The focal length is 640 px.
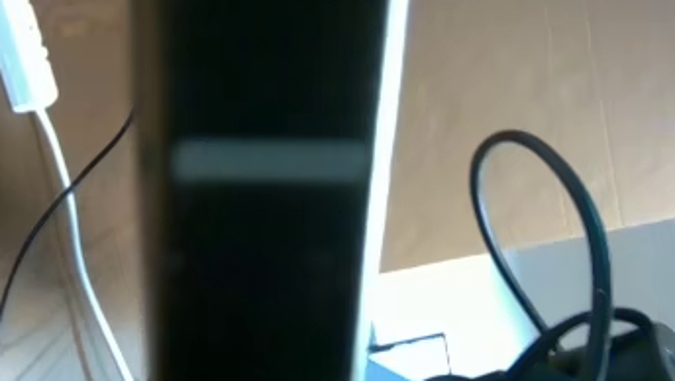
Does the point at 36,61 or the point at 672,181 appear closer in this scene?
the point at 36,61

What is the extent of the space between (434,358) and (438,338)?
0.090 meters

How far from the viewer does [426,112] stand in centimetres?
96.5

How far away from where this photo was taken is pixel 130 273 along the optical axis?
748mm

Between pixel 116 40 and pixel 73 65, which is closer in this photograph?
pixel 73 65

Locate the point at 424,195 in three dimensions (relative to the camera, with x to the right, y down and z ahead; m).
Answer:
(0.127, 0.006, 0.995)

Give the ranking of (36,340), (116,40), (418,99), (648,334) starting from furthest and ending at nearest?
(418,99), (116,40), (36,340), (648,334)

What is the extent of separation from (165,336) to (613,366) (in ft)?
0.680

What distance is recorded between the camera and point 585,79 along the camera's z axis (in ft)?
3.117

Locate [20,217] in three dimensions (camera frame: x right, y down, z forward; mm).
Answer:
(-267, 23, 510)

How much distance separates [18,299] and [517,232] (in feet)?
2.403

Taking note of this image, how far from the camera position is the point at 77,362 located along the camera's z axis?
0.565 meters

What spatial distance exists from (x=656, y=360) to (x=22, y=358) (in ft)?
1.413

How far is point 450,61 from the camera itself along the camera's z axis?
3.108ft

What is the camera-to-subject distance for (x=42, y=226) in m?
0.547

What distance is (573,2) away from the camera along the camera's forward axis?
926mm

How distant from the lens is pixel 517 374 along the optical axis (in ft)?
0.823

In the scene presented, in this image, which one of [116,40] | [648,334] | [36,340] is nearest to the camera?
[648,334]

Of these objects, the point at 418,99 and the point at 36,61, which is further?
the point at 418,99

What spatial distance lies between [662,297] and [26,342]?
3662 millimetres

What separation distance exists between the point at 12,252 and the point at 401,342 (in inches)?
103.06

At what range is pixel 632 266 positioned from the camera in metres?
3.562

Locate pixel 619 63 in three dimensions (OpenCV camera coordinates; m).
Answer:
(0.390, -0.180, 0.944)
